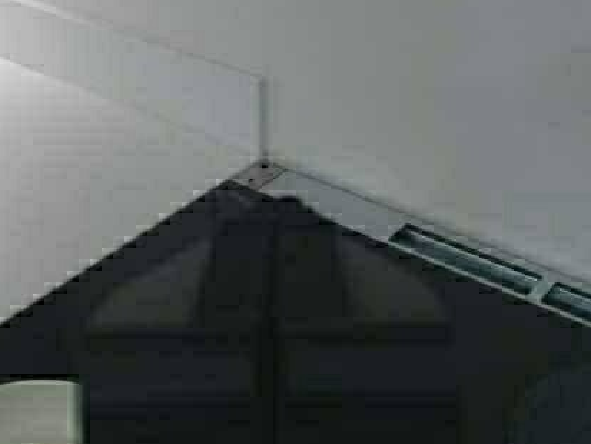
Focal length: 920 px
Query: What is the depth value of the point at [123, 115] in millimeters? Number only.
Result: 1166
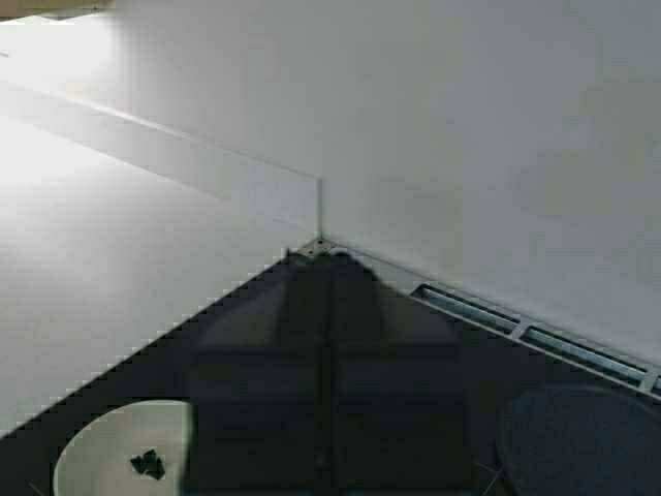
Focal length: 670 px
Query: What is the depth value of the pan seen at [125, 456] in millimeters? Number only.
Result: 665
